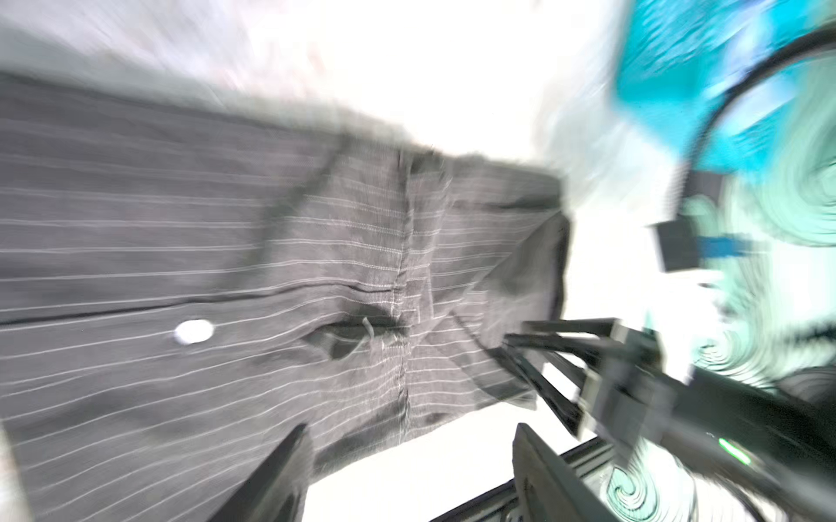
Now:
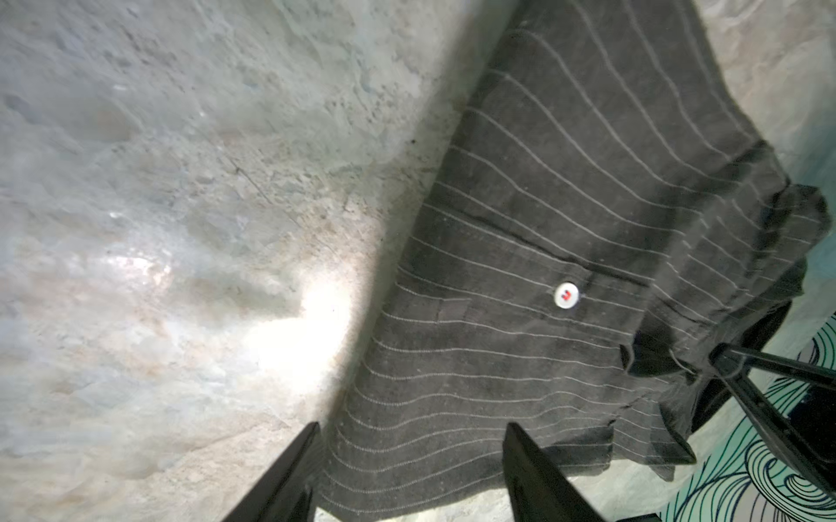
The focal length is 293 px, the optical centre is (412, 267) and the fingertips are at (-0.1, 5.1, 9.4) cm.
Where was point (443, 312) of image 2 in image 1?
[73, 395]
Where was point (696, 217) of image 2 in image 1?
[292, 224]
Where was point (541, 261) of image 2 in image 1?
[138, 318]
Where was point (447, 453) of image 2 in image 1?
[183, 496]
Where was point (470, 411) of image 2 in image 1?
[182, 454]
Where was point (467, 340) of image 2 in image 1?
[129, 401]
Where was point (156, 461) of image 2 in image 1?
out of view
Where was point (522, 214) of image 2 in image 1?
[82, 295]
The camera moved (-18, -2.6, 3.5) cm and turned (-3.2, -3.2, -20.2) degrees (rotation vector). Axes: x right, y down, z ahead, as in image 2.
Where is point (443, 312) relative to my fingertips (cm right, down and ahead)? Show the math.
In image 1: (73, 395)
Lens distortion: small
Corrected for the turn = (73, 395) rotated by (3.2, 3.2, 20.2) degrees = (94, 257)
Disparity in x = 94 - 443 = -349 px
Pixels from centre = 94 - 412 = -318 px
Depth = (focal length · move right - pixels from centre · move ahead) / disparity = (293 · (-18) - (-318) · 3.5) / (-349) = (-5274 - (-1113)) / (-349) = -4161 / (-349) = 11.9 cm
Right of the camera = (x - centre x) · depth / focal length = (443 - 412) · 11.9 / 293 = 1.3 cm
Down from the camera = (y - centre y) · depth / focal length = (312 - 267) · 11.9 / 293 = 1.8 cm
From the fingertips = (right, down, depth) - fingertips = (1.3, 1.8, 11.9) - (-0.1, 5.1, 9.4) = (1.4, -3.3, 2.5) cm
Between the fingers? no
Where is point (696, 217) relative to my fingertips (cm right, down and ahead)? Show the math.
In image 1: (292, 224)
Lens distortion: small
Corrected for the turn = (292, 224) rotated by (3.2, 3.2, 20.2) degrees = (334, 173)
Disparity in x = 334 - 696 = -362 px
Pixels from centre = 334 - 412 = -78 px
Depth = (focal length · move right - pixels from centre · move ahead) / disparity = (293 · (-18) - (-78) · 3.5) / (-362) = (-5274 - (-273)) / (-362) = -5001 / (-362) = 13.8 cm
Right of the camera ≈ 13.5 cm
Down from the camera ≈ -2.2 cm
From the fingertips = (right, down, depth) - fingertips = (13.5, -2.2, 13.8) - (-0.1, 5.1, 9.4) = (13.6, -7.3, 4.4) cm
Between the fingers? no
